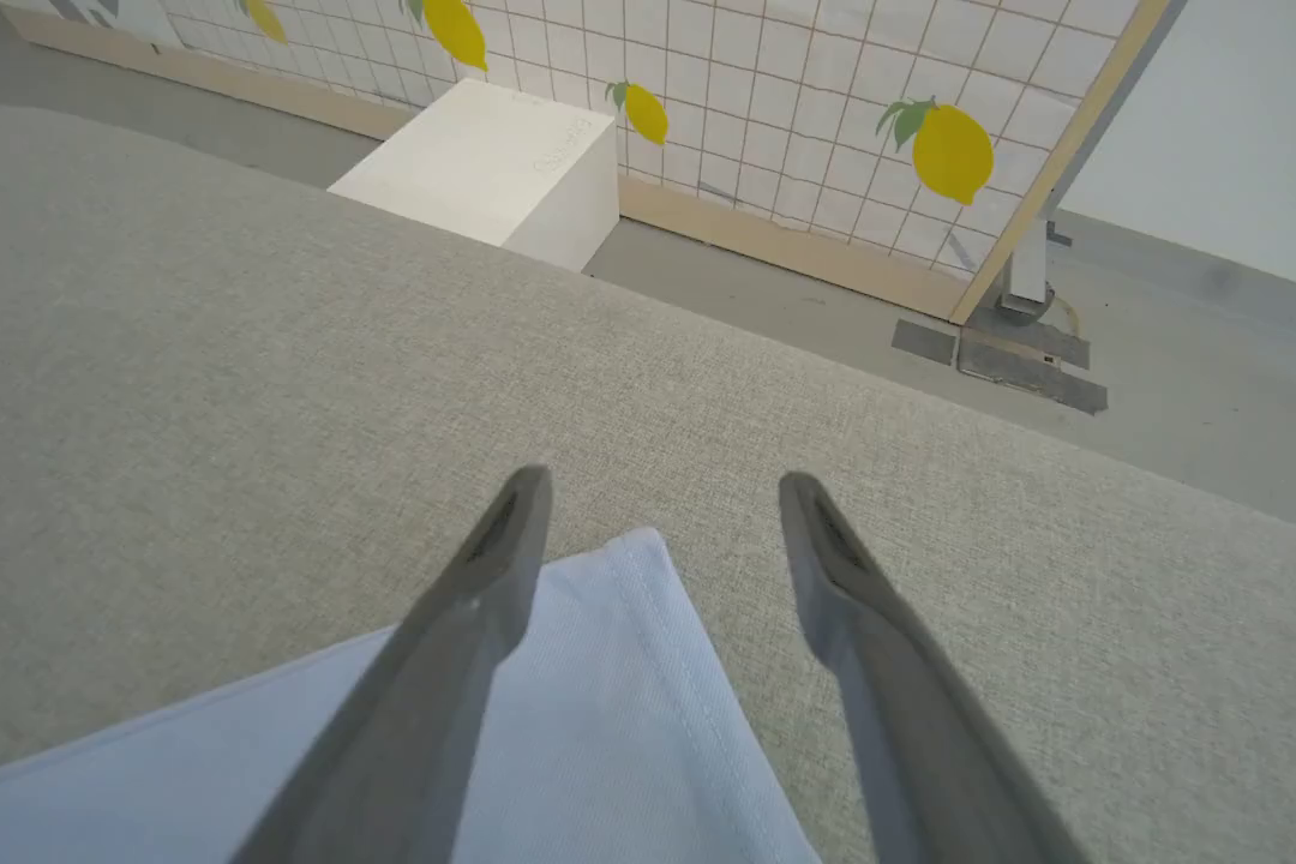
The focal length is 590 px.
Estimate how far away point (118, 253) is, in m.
0.250
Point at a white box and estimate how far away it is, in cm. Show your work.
Pixel: (499, 168)
Opposite edges: (398, 131), (618, 202)
Apparent size = sqrt((618 - 398)^2 + (202 - 131)^2) = 231 px
Actual size: about 28.3 cm
Distance from the camera = focal length * actual size / apparent size = 590 * 28.3 / 231 = 72.3 cm
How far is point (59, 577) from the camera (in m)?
0.165
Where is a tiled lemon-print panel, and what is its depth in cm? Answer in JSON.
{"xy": [837, 107], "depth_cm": 59.8}
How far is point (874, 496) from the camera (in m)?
0.197
